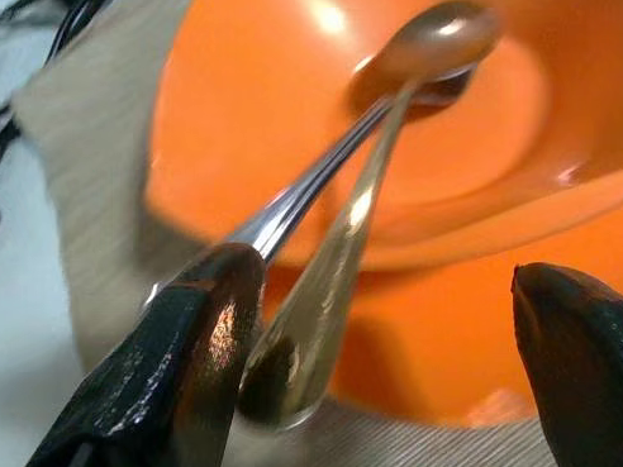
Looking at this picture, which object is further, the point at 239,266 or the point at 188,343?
the point at 239,266

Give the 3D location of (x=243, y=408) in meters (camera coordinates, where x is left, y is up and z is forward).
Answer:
(0.012, -0.031, 0.092)

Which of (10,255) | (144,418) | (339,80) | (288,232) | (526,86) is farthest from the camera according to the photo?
(10,255)

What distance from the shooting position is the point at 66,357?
0.747ft

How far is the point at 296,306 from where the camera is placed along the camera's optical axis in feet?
0.338

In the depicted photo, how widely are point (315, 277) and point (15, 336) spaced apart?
0.660 ft

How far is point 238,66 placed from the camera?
199mm

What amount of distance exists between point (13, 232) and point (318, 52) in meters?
0.194

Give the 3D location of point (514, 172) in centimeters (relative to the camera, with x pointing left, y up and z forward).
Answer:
(-7.0, 2.1, 17.2)

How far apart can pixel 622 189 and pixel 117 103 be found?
267 mm

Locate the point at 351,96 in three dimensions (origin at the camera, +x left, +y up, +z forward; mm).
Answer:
(-17, 58, 215)

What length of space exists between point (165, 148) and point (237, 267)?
9.7cm

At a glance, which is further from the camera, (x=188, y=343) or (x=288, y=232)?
(x=288, y=232)

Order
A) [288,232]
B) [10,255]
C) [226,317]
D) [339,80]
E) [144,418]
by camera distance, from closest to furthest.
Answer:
1. [144,418]
2. [226,317]
3. [288,232]
4. [339,80]
5. [10,255]

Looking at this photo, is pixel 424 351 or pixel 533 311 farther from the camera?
pixel 424 351

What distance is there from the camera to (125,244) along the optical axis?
0.240 meters

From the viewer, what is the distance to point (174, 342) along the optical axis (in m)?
0.068

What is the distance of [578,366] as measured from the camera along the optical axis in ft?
0.241

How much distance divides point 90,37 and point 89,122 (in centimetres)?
7.6

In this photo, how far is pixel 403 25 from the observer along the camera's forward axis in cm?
21.4

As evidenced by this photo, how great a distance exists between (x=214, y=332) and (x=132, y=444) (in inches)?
0.81

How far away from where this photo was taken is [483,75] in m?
0.195

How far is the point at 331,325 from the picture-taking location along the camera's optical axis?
10.1 centimetres
